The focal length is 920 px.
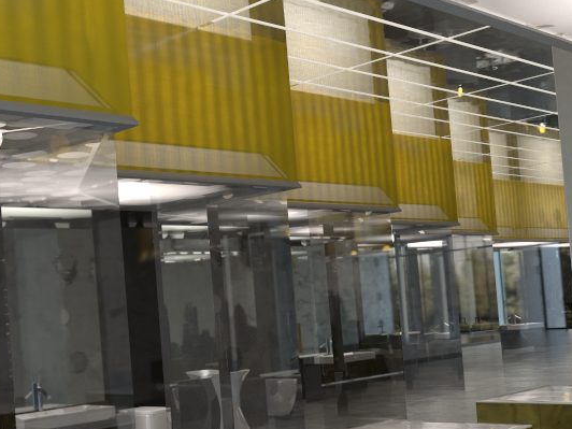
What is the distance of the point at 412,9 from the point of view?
40.5ft

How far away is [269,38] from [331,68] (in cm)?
219

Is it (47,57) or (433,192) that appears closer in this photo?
(47,57)

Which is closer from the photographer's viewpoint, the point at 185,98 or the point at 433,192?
the point at 185,98

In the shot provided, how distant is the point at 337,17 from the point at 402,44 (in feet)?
6.33

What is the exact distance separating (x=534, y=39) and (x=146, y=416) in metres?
8.24

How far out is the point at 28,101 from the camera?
7.05 metres

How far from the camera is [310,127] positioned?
1596cm

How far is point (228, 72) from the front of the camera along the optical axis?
12173 millimetres

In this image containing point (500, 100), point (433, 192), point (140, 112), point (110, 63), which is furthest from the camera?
point (433, 192)

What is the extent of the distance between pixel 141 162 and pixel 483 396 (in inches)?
486

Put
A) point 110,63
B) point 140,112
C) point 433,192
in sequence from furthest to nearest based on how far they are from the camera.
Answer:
point 433,192 > point 140,112 > point 110,63

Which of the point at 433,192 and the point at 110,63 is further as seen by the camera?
the point at 433,192

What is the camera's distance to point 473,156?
84.7 ft

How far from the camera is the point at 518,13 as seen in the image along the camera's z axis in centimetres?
689

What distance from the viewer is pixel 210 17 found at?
1171cm

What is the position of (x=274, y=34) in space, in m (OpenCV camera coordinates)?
(-0.18, -2.41, 12.75)

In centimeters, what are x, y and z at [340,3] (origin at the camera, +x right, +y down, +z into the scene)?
(63, -258, 1178)

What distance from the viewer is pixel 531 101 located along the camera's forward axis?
62.7 ft

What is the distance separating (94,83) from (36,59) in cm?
59

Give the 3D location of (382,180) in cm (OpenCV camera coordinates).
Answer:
(171, -61, 1742)

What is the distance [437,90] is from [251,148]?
5.99 m

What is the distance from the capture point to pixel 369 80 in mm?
15900
